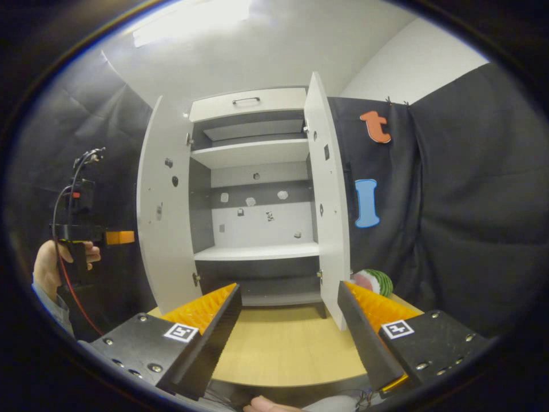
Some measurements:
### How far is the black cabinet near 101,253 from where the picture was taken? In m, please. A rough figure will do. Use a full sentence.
This image doesn't seem to have a black cabinet in it.

### If I'm looking through this camera, how far away is point 318,304? In m, please. A rough figure will do. Use a full sentence.
From where the picture was taken, point 318,304 is about 0.72 m away.

### Going by depth from the camera, is point 230,246 the nearer one relative to point 183,128? Yes or no?
no

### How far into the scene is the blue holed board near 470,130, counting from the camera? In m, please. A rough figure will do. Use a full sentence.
This photo doesn't show any blue holed board.

### Tell me the distance between the camera and the white two-door shoe cabinet near 255,171. In m, please. A rough figure will do. Use a full sentence.
Along the camera's viewing axis, the white two-door shoe cabinet near 255,171 is 0.94 m out.

